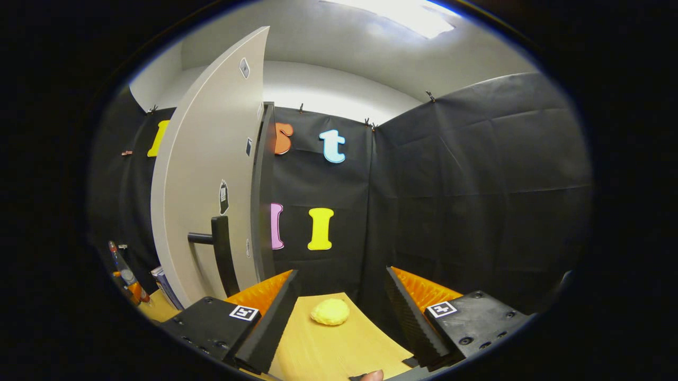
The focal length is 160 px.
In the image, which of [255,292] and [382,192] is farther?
[382,192]

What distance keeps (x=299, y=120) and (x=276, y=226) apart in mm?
671

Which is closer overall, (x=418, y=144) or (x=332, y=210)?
(x=418, y=144)

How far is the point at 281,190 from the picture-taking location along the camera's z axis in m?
0.772

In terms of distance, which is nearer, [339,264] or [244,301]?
[244,301]

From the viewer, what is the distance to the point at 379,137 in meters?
0.837

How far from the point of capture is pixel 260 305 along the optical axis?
0.248 ft

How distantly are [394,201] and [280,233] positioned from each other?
59.6 cm

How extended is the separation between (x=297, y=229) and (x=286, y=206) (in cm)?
14.8

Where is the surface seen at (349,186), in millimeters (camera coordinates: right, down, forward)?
(57, -103, 872)

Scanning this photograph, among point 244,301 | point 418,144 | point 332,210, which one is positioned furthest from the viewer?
point 332,210

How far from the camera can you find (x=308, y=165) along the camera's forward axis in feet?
2.648

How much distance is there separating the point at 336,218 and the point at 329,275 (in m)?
0.393

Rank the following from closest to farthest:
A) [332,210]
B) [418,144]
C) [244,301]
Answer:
[244,301]
[418,144]
[332,210]

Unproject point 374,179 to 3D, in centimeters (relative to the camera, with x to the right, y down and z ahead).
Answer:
(19.5, -15.1, 86.8)

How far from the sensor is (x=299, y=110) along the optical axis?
0.764 m

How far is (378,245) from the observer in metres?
0.804

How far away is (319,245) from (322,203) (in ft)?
0.833

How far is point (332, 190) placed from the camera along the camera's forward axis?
0.850 metres

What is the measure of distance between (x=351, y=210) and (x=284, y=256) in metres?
0.467

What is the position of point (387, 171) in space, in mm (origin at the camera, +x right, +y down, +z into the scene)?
(250, -184, 786)

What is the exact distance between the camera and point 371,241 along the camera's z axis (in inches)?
33.75

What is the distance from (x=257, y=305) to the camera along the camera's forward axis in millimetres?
75
